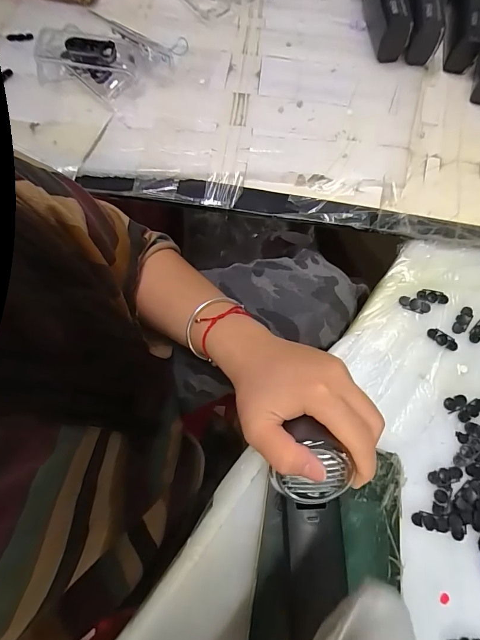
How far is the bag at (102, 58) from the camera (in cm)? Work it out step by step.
Edges: (38, 32), (170, 72)
True size ≈ 15.1 cm
Apparent size = √((170 − 38)² + (72 − 32)²) = 138 px
Focal length ≈ 340 px
Distance from the camera = focal length × true size / apparent size = 340 × 15.1 / 138 = 37.2 cm
